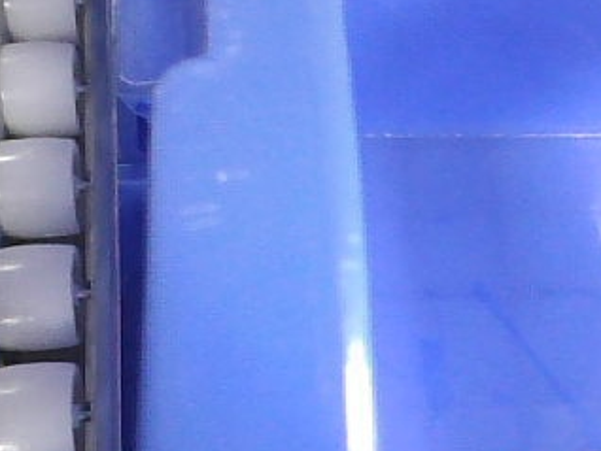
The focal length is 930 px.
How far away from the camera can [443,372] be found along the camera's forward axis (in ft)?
0.876

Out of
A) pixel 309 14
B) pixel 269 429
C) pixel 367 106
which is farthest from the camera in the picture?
pixel 367 106

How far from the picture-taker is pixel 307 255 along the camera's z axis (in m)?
0.087

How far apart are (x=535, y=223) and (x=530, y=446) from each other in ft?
0.225

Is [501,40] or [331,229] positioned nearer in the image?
[331,229]

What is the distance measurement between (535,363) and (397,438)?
46 millimetres

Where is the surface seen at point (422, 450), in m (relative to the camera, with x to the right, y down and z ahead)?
(0.034, 0.063, 0.259)

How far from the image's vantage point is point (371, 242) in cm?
28.2

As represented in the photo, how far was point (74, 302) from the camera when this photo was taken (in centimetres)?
27.4

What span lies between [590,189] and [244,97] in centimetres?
21.7

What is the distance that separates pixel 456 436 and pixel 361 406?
18.9 cm

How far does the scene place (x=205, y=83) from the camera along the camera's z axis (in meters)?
0.097

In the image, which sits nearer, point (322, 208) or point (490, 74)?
point (322, 208)

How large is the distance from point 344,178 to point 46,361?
20.1 centimetres

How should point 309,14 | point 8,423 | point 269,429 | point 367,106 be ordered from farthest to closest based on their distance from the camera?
1. point 367,106
2. point 8,423
3. point 309,14
4. point 269,429

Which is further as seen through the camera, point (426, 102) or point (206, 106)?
point (426, 102)

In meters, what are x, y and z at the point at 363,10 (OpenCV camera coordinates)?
(0.017, -0.057, 0.248)

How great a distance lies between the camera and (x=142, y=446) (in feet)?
0.263

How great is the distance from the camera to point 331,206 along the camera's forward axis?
0.090 metres

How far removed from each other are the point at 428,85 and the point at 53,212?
4.67 inches

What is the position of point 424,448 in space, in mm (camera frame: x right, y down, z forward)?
(35, 62, 259)

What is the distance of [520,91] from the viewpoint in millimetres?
283

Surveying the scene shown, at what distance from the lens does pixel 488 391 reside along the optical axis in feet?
0.870
